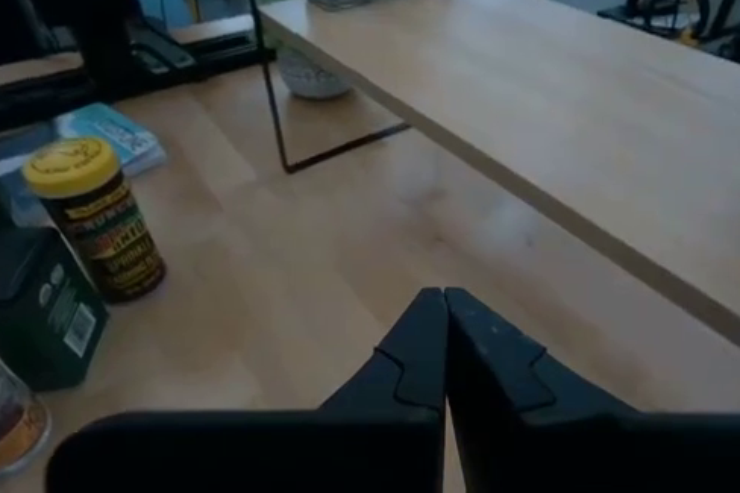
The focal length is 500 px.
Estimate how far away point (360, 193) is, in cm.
43.9
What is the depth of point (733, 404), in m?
0.292
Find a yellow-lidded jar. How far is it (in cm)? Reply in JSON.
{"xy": [70, 172], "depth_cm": 27.6}
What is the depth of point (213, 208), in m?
0.420
